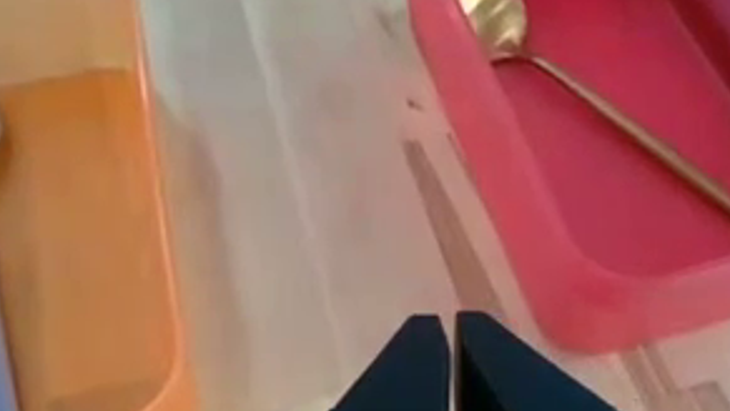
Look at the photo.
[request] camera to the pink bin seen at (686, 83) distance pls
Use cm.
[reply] ~31.8 cm.
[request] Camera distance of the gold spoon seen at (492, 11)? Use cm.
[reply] ~31.9 cm.
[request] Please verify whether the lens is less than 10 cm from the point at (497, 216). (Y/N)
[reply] N.
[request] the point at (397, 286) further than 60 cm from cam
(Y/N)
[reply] N.
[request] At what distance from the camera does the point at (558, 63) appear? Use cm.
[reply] ~32.5 cm.
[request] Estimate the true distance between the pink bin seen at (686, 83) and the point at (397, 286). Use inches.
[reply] ~5.7 in.
